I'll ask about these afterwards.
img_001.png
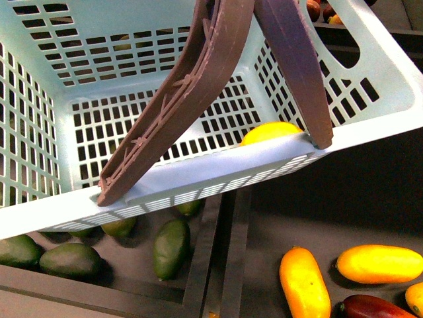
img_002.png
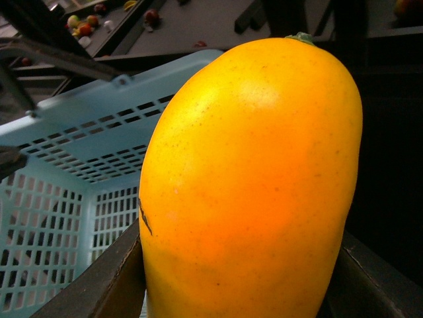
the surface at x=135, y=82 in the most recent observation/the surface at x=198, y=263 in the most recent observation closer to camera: the surface at x=198, y=263 in the most recent observation
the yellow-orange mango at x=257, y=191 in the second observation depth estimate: 6.1 centimeters
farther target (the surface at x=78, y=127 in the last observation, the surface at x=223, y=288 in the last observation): the surface at x=78, y=127 in the last observation
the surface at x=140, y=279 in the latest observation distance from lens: 7.8 centimeters
